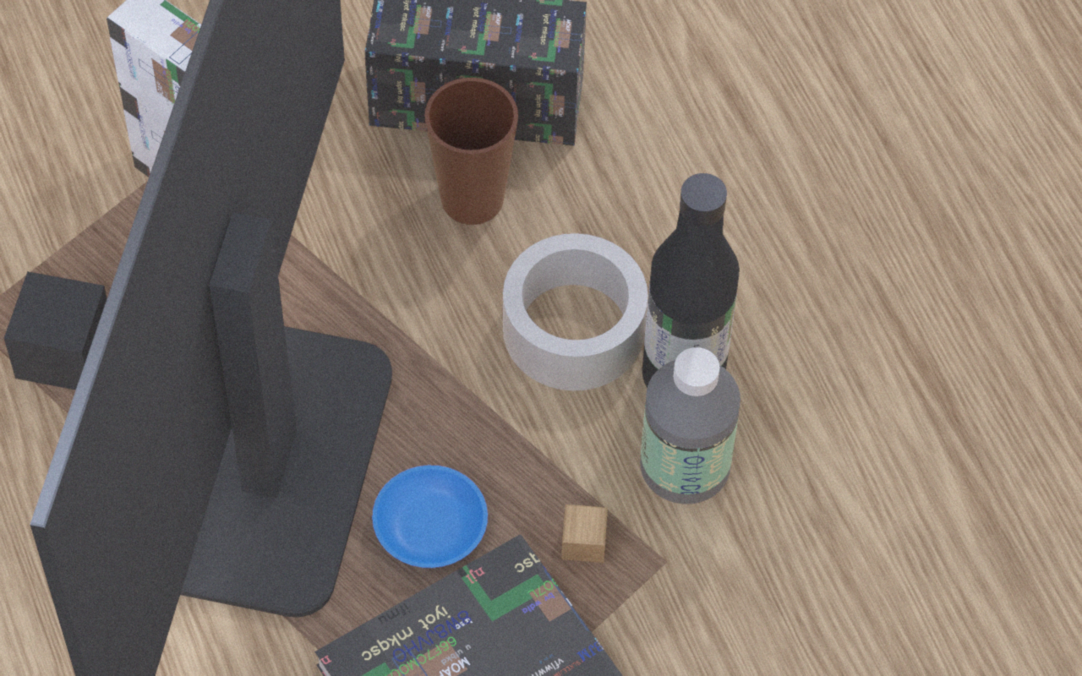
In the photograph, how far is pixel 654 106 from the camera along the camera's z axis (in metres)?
2.186

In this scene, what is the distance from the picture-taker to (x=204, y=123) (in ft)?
5.511

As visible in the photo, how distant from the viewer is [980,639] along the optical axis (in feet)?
6.432

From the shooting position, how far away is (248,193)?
1837 millimetres

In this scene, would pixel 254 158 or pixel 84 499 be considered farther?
pixel 254 158

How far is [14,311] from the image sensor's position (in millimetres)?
2017

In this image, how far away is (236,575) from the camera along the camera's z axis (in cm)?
196.5

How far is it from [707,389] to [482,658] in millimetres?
235

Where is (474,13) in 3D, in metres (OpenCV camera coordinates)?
(-0.049, -0.238, 2.111)

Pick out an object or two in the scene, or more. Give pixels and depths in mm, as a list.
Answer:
- cup (472, 146): 2122 mm

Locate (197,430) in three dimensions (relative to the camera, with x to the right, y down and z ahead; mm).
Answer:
(-217, 59, 1820)

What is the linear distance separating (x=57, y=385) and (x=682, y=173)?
489 millimetres

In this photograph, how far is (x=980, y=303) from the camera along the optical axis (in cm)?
209.9

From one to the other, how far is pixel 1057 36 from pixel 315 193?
0.587 metres

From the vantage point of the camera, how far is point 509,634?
76.09 inches

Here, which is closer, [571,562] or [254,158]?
[254,158]

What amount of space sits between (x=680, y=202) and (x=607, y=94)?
336 millimetres

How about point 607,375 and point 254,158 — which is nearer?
point 254,158
